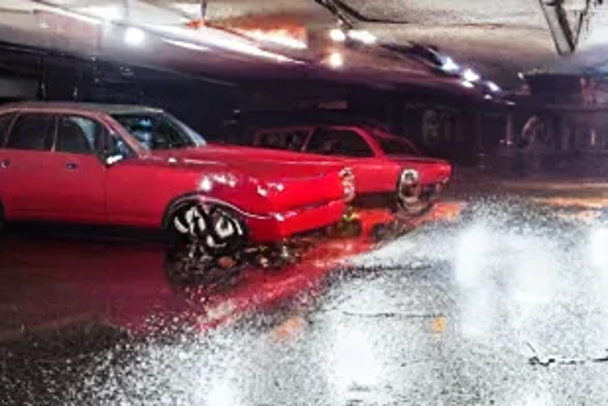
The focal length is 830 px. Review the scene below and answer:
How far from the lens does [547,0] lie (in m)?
9.15

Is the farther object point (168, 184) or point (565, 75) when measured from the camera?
point (565, 75)

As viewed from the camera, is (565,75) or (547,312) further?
(565,75)

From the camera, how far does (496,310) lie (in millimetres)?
6098

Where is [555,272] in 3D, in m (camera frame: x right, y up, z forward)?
(2.31, -0.63, 7.52)

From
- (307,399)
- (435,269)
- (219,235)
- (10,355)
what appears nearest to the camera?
(307,399)

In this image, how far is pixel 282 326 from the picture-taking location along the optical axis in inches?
226

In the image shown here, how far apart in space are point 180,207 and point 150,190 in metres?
0.43

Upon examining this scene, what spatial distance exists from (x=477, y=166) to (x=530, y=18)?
1511 cm

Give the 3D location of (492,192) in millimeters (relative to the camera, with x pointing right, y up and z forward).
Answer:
(3733, 230, 16123)

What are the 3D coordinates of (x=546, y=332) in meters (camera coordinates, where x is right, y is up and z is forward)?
(1.61, -0.85, 5.48)

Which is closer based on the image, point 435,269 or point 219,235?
point 435,269

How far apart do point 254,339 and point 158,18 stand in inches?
238

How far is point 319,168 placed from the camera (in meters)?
10.2

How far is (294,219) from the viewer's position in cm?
930

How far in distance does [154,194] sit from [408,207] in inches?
193

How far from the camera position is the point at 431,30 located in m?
12.3

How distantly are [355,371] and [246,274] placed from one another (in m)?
3.11

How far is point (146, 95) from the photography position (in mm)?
25323

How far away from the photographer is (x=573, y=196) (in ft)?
50.3

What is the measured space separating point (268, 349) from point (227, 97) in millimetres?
21619

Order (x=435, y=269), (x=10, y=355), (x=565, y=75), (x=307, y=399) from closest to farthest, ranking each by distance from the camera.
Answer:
(x=307, y=399)
(x=10, y=355)
(x=435, y=269)
(x=565, y=75)

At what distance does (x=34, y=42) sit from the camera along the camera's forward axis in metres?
13.0
